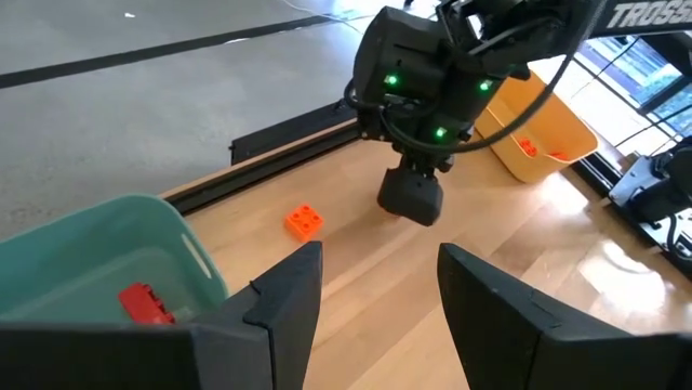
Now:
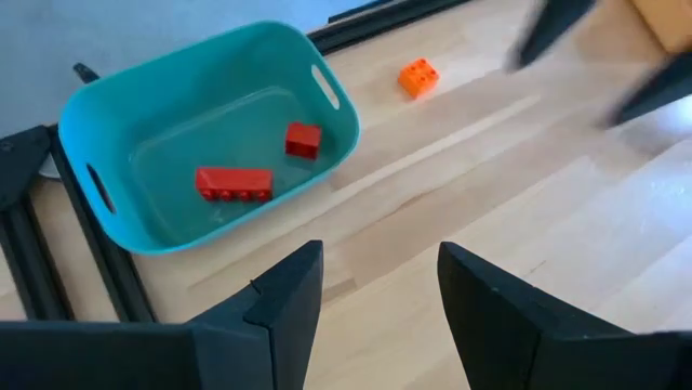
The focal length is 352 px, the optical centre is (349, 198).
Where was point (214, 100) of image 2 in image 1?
[71, 272]
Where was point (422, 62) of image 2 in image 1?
[305, 209]
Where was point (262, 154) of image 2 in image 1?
hidden
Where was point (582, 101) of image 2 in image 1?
[457, 226]
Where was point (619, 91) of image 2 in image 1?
[487, 214]
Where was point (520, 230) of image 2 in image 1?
[416, 370]
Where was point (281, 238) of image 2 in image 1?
out of view
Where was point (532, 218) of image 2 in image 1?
[427, 354]
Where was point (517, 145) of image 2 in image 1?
[404, 278]
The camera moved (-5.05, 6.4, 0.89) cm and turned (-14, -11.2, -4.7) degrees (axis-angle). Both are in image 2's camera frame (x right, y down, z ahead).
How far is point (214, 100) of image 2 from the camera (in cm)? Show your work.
Same point in image 1: (71, 272)
Lens distortion: small
Corrected for the turn = (71, 272) rotated by (14, 11.2, 4.7) degrees = (170, 164)
Shift in y = 164 − 100 = 64 px
Pixels from centre = 164 − 198 = -34 px
Depth = (focal length × move down − pixels from centre × move ahead) / shift = (352 × 6.4 − (-34) × 0.89) / 64 = (2252.8 − (-30.26)) / 64 = 2283.06 / 64 = 35.7 cm
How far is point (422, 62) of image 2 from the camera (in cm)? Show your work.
Same point in image 1: (305, 209)
Lens distortion: small
Corrected for the turn = (305, 209) rotated by (14, 11.2, 4.7) degrees = (377, 121)
Shift in y = 121 − 62 = 59 px
Pixels from centre = 121 − 198 = -77 px
Depth = (focal length × move down − pixels from centre × move ahead) / shift = (352 × 6.4 − (-77) × 0.89) / 59 = (2252.8 − (-68.53)) / 59 = 2321.33 / 59 = 39.3 cm
